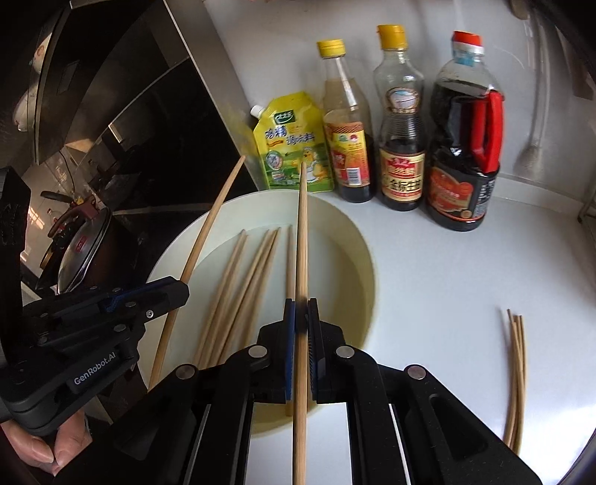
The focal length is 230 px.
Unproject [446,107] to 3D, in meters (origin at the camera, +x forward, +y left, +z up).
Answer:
(0.164, -0.152, 0.152)

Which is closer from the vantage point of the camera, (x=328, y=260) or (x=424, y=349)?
(x=424, y=349)

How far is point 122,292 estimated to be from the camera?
122mm

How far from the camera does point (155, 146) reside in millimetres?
366

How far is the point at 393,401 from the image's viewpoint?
6.4 cm

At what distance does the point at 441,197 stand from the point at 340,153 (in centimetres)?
14.7

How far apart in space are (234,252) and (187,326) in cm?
12.4

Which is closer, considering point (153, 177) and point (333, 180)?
point (333, 180)

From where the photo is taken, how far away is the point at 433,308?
223mm

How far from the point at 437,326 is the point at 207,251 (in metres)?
0.331

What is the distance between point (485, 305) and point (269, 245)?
0.291 meters

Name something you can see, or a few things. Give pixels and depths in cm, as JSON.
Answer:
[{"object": "white worktop", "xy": [466, 284], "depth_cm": 22.4}, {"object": "sauce bottles", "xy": [402, 149], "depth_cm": 23.8}]

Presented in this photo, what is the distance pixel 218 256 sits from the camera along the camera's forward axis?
329 millimetres

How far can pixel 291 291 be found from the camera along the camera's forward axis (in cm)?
25.9

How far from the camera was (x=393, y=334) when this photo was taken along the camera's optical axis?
22.2cm

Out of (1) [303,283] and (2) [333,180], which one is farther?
(2) [333,180]

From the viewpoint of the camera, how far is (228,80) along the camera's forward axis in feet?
0.883

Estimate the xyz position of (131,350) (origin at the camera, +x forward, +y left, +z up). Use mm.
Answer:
(80, 79, -46)
